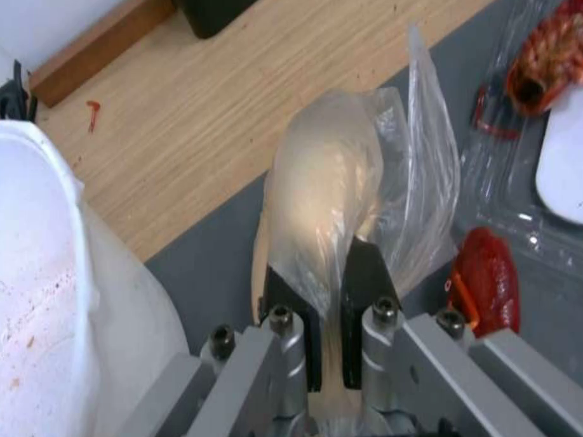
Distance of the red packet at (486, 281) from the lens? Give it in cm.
13.2 cm
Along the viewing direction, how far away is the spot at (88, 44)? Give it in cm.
30.1 cm
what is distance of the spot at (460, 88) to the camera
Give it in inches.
7.5 in
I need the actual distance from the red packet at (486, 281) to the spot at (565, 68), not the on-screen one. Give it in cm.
9.2 cm
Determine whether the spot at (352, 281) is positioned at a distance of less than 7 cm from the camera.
no
